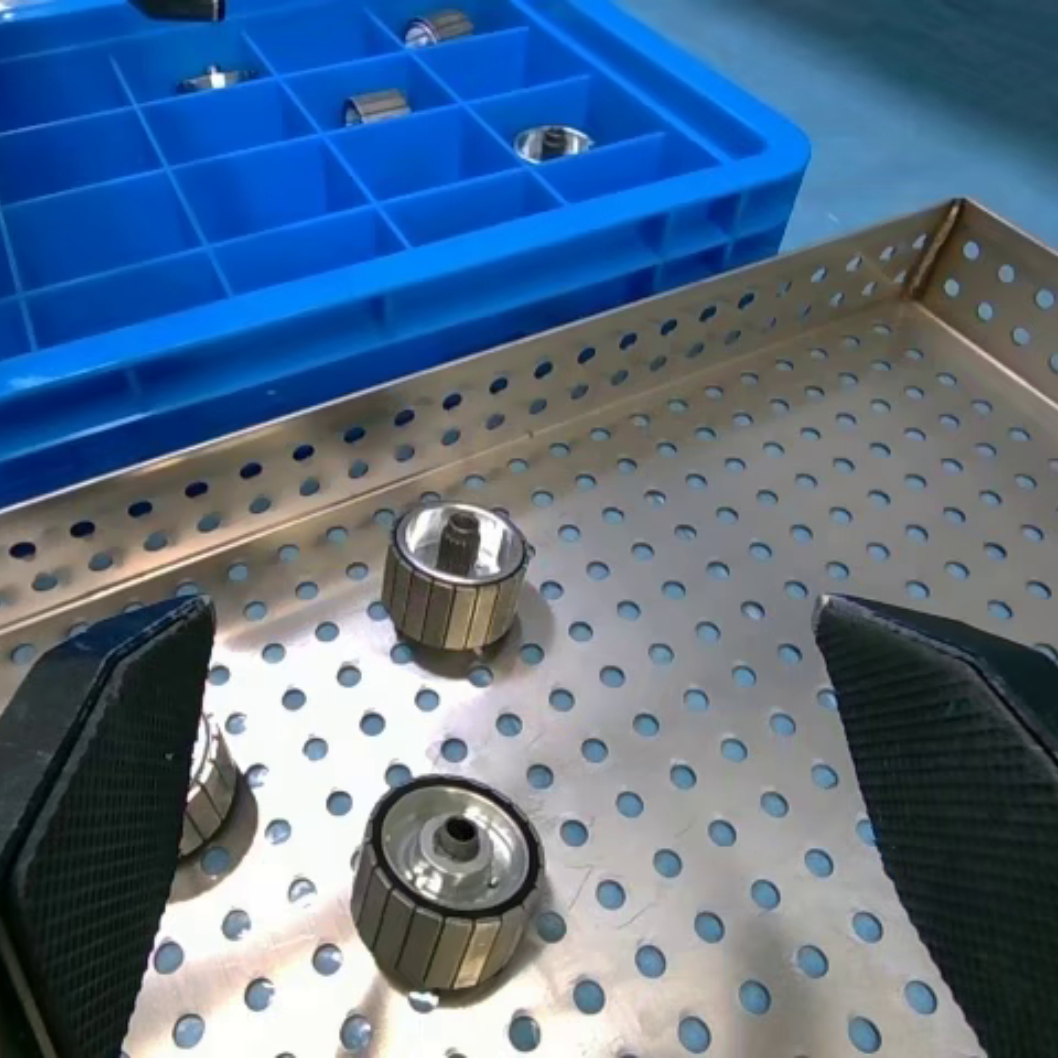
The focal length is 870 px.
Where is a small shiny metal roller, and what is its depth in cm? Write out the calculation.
Location: (366, 109)
Endpoints: (345, 111), (406, 101)
Span in pixels = √((406 - 345)² + (111 - 101)²) = 62 px
True span ≈ 2.4 cm
Depth = focal length × true span / span in pixels = 870 × 2.4 / 62 = 33.7 cm
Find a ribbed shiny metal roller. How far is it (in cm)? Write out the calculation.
Location: (446, 898)
Endpoints: (426, 989), (468, 782)
Span in pixels = √((468 - 426)² + (989 - 782)²) = 211 px
True span ≈ 4.0 cm
Depth = focal length × true span / span in pixels = 870 × 4.0 / 211 = 16.5 cm
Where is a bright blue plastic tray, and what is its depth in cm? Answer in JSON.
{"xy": [9, 336], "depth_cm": 25.8}
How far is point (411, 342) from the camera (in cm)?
24.8
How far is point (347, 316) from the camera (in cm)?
23.2
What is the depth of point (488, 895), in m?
0.161
